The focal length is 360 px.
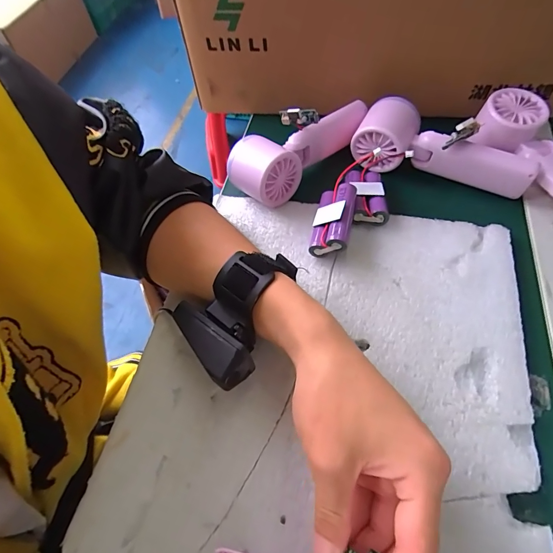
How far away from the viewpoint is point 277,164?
1.087 ft

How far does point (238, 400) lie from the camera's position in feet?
0.860

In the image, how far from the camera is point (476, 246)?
0.323 m

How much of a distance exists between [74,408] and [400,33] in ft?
1.844

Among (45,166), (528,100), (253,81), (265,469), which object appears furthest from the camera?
(253,81)

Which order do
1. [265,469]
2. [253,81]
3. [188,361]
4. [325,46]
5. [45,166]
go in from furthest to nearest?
[325,46], [253,81], [188,361], [265,469], [45,166]

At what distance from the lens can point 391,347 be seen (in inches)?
10.97

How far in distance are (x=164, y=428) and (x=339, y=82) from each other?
597 millimetres

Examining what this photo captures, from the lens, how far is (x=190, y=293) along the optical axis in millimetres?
284

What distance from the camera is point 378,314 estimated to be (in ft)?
0.966

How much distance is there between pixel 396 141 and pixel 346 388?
258mm

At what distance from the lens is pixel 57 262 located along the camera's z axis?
0.728 feet

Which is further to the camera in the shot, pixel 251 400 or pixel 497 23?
pixel 497 23

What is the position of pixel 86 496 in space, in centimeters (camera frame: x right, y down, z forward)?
(-12.5, 14.4, 23.3)

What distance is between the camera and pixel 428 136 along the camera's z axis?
13.90 inches

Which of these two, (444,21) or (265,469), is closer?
(265,469)

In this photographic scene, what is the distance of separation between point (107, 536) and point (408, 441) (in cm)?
19.2

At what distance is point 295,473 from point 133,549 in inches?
4.26

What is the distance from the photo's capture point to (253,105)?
1.452 ft

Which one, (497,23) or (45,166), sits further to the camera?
(497,23)

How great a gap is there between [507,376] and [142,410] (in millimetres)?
264

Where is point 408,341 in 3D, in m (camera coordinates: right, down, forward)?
(0.100, 0.049, 0.281)

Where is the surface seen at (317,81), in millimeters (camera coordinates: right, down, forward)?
(71, -343, 634)
